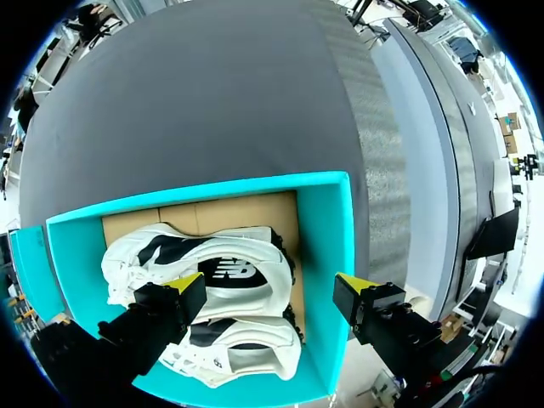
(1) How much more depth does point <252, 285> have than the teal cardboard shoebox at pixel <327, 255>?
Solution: about 46 mm
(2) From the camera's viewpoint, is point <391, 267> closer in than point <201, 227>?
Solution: no
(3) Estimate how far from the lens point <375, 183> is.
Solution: about 278 mm
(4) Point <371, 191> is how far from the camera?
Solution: about 277 mm
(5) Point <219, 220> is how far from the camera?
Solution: about 246 mm
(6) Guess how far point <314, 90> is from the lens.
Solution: about 258 mm
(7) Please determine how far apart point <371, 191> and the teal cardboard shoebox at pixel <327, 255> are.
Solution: about 184 mm
